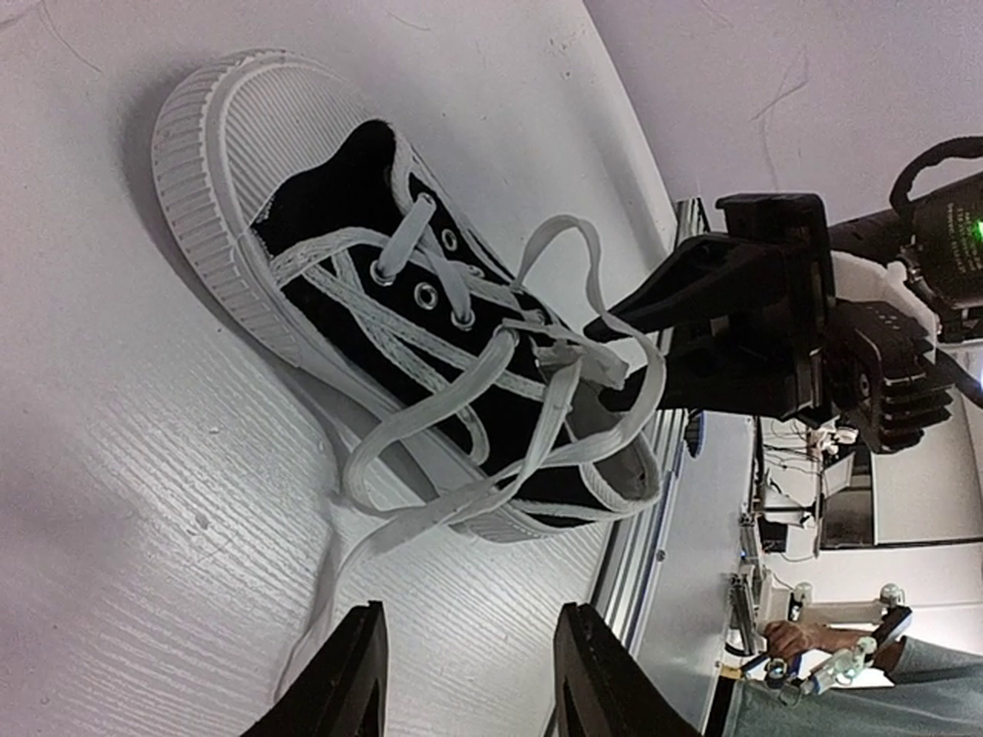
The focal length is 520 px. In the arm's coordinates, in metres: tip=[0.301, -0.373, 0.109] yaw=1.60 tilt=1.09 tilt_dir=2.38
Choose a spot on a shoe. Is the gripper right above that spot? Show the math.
Shoe: pixel (304, 211)
Spot straight below the gripper: (235, 558)
Offset right in the picture ≈ -0.011 m, ignoring height (the point only appears right of the landing spot because of the viewpoint)
Offset up in the picture ≈ 0.102 m
Picture right, in the arm's axes = (cos(yaw), sin(yaw)) = (cos(1.60), sin(1.60)) = (-0.029, 1.000)
Picture up, in the arm's axes = (-sin(yaw), cos(yaw)) = (-1.000, -0.029)
Move = offset right * picture right + offset up * picture up = -0.011 * (-0.029, 1.000) + 0.102 * (-1.000, -0.029) = (-0.102, -0.014) m
Goal = tip + move = (0.301, -0.373) + (-0.102, -0.014) = (0.199, -0.387) m
Length of the move = sqrt((-0.102)^2 + (-0.014)^2) = 0.103 m
Lined up (within 0.02 m)? 0.103 >= 0.02, so no
